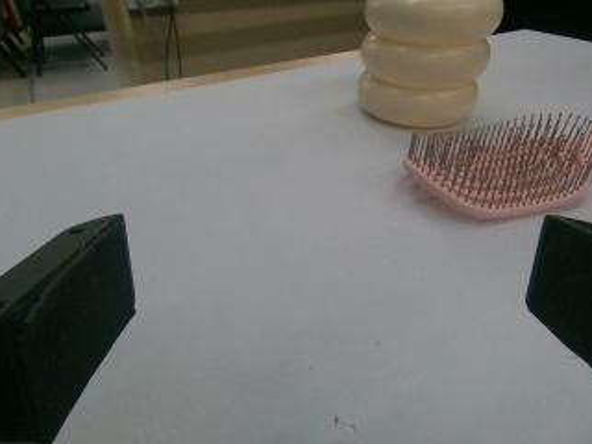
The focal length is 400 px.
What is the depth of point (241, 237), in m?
0.220
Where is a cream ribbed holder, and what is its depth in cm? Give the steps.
Position in the image: (424, 49)
Opposite edges: (365, 63), (487, 63)
Size in the image = 487 - 365 = 122 px
True size ≈ 9.4 cm
Distance = focal length * true size / size in the image = 400 * 9.4 / 122 = 30.8 cm
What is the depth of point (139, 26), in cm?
138.6
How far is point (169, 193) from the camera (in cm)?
25.7
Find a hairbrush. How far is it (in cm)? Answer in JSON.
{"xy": [507, 169], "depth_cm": 25.0}
